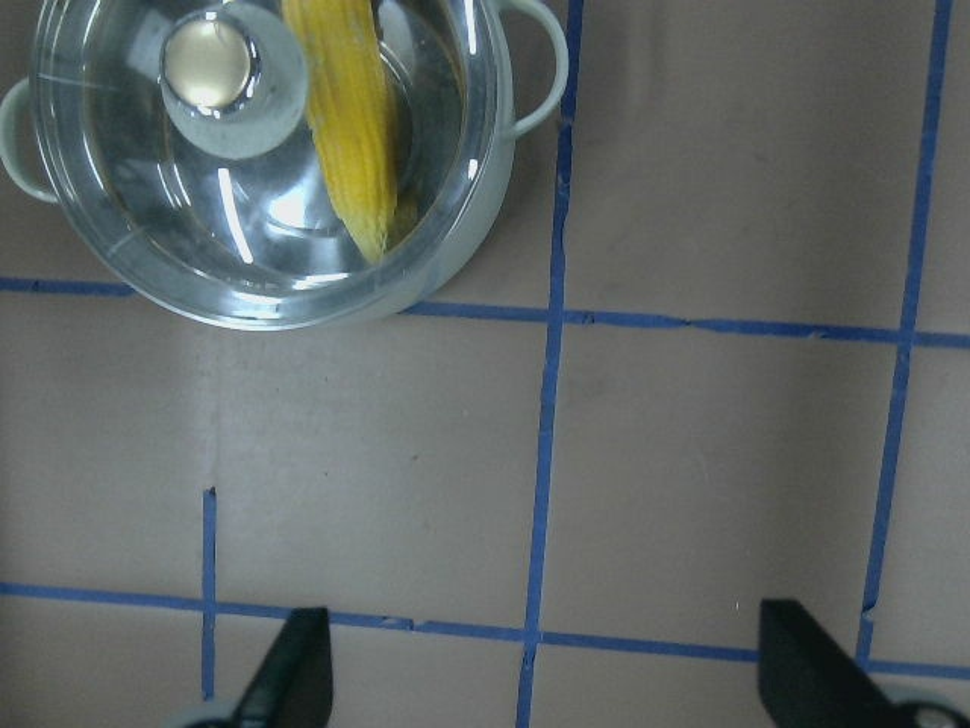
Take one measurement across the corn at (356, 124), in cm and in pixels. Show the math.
Real span: about 4.9 cm
Edges: (315, 134), (394, 116)
Span in the image = sqrt((394 - 315)^2 + (134 - 116)^2) = 81 px
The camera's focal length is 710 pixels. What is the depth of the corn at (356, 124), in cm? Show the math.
Depth = focal length * real span / span in the image = 710 * 4.9 / 81 = 43.0 cm
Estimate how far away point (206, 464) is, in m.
0.525
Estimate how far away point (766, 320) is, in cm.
48.3
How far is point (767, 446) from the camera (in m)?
0.493
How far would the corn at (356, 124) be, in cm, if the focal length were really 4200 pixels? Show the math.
Depth = focal length * real span / span in the image = 4200 * 4.9 / 81 = 254.1 cm
